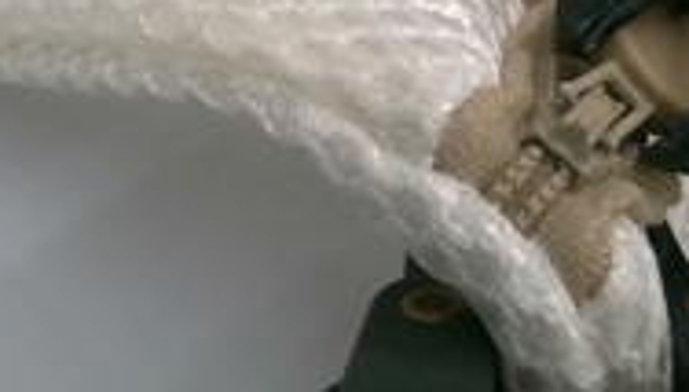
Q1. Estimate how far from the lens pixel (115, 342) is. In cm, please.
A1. 10.6

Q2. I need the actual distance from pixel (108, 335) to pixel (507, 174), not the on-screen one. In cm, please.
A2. 6.4

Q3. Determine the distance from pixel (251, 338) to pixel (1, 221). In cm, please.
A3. 3.5

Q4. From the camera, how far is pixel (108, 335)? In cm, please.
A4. 10.6

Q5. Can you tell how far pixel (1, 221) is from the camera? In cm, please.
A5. 10.9

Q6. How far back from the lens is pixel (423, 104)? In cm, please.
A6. 6.5

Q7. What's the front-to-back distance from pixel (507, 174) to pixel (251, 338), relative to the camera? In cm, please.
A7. 4.8

